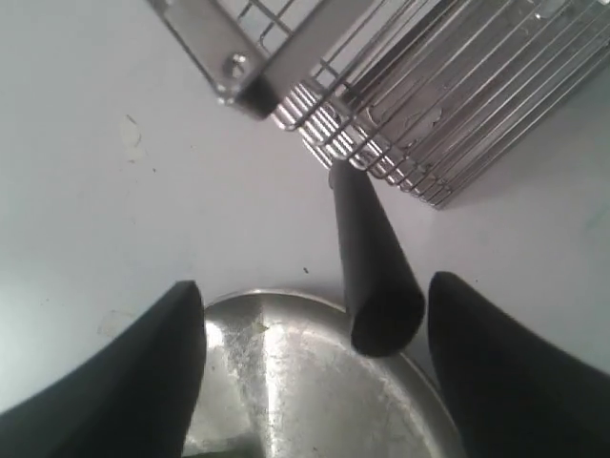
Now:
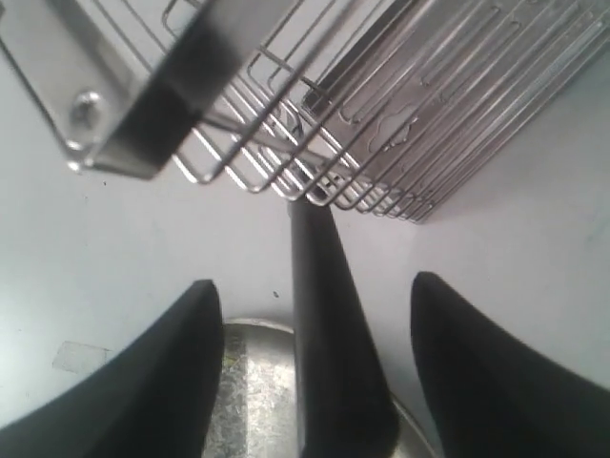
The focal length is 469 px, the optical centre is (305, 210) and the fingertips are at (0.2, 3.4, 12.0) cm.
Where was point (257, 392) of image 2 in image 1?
[286, 356]
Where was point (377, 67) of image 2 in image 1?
[403, 75]
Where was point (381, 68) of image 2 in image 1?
[406, 76]
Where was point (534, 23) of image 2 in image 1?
[541, 32]
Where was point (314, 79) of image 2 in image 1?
[350, 82]
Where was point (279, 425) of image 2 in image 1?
[305, 385]
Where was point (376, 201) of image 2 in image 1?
[404, 177]
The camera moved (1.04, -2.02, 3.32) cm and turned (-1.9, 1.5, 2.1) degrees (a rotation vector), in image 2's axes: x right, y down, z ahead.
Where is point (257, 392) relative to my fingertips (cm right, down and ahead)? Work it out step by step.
Match in image 1: (286, 356)
Lens distortion: small
Corrected for the turn = (286, 356) rotated by (1.9, -1.5, -2.1) degrees = (279, 340)
Shift in y = 340 - 392 = -52 px
Pixels from centre = 340 - 210 = 130 px
Depth = (focal length · move down - pixels from centre · move ahead) / shift = (469 · (-2.02) - 130 · 3.32) / (-52) = (-947.38 - 431.6) / (-52) = -1378.98 / (-52) = 26.5 cm
Right of the camera = (x - centre x) · depth / focal length = (257 - 305) · 26.5 / 469 = -2.7 cm
Down from the camera = (y - centre y) · depth / focal length = (392 - 210) · 26.5 / 469 = 10.3 cm
Offset = (right, down, depth) - fingertips = (-2.7, 10.3, 26.5) - (0.2, 3.4, 12.0) = (-2.9, 6.9, 14.5) cm
Between the fingers? no
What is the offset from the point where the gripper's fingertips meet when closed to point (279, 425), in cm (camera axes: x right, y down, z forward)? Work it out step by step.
Match in image 1: (305, 385)
Lens distortion: small
Corrected for the turn = (305, 385) rotated by (1.9, -1.5, -2.1) degrees = (299, 368)
Shift in y = 368 - 425 = -57 px
Pixels from centre = 368 - 210 = 158 px
Depth = (focal length · move down - pixels from centre · move ahead) / shift = (469 · (-2.02) - 158 · 3.32) / (-57) = (-947.38 - 524.56) / (-57) = -1471.94 / (-57) = 25.8 cm
Right of the camera = (x - centre x) · depth / focal length = (279 - 305) · 25.8 / 469 = -1.4 cm
Down from the camera = (y - centre y) · depth / focal length = (425 - 210) · 25.8 / 469 = 11.8 cm
Offset = (right, down, depth) - fingertips = (-1.4, 11.8, 25.8) - (0.2, 3.4, 12.0) = (-1.6, 8.4, 13.8) cm
Between the fingers? no
